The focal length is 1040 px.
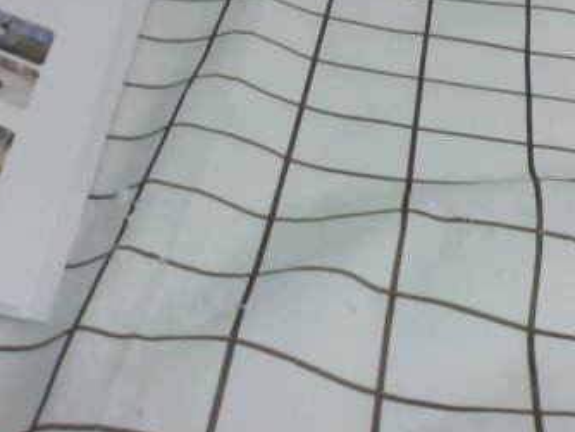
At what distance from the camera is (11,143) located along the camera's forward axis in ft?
1.218

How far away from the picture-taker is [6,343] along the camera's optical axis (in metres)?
0.310

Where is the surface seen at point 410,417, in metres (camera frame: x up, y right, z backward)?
(-0.058, 0.036, -0.298)

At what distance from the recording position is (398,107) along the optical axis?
1.400 ft

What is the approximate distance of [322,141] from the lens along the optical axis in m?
0.403

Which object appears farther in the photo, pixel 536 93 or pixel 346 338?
pixel 536 93

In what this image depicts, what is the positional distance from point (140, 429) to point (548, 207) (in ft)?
0.573

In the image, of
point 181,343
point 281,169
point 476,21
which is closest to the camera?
point 181,343

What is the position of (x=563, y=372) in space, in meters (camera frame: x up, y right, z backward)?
(-0.048, 0.085, -0.317)

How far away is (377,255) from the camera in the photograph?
351mm

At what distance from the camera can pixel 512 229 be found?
367mm

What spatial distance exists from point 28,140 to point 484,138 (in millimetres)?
174

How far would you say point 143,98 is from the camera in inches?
16.38

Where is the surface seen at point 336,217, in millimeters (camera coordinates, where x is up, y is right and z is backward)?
(-1, 17, -365)

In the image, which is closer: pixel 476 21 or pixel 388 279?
pixel 388 279

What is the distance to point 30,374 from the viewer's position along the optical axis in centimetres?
30.1

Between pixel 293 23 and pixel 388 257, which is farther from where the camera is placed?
pixel 293 23

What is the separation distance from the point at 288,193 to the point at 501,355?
10.0cm

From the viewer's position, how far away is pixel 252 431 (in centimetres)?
28.9

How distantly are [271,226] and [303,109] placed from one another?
0.249 feet

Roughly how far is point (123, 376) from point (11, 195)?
0.086m

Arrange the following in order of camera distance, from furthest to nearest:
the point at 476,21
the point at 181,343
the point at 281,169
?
1. the point at 476,21
2. the point at 281,169
3. the point at 181,343

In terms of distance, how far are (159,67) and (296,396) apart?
0.605 ft
